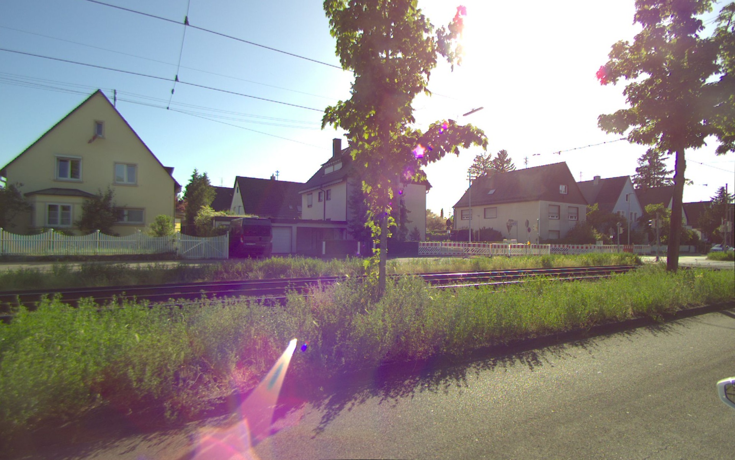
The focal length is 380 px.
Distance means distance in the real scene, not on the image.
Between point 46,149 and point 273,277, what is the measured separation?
20.8 meters

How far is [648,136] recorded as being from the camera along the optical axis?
34.5 ft

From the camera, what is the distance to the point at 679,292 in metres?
8.42

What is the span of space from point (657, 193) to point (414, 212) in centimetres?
5460

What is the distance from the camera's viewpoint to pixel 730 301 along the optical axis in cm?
903

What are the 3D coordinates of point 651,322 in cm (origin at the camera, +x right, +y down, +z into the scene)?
(498, 152, 668)

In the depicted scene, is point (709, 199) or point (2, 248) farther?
point (709, 199)

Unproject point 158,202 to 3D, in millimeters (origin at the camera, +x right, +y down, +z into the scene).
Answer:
(-14708, -2017, 26170)

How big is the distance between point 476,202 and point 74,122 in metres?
46.5

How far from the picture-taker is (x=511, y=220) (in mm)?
44480

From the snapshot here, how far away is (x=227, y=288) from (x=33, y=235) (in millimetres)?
14475

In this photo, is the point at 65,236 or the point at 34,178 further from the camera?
the point at 34,178

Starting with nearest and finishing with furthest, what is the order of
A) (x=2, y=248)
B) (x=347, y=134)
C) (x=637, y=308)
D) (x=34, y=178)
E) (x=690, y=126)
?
1. (x=347, y=134)
2. (x=637, y=308)
3. (x=690, y=126)
4. (x=2, y=248)
5. (x=34, y=178)

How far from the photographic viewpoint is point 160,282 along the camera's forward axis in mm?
10967

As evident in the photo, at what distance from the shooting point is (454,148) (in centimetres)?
573

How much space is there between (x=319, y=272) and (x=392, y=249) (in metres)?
15.9

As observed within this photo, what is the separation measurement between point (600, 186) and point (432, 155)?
64.7 metres

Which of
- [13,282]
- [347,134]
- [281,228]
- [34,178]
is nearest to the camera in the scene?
[347,134]

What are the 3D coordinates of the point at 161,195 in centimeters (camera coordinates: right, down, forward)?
(-1457, -248, 2628)

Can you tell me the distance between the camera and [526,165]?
54182 mm

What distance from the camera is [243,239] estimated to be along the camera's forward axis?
23.4m

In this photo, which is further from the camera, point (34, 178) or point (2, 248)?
point (34, 178)

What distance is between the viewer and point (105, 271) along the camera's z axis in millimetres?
10829
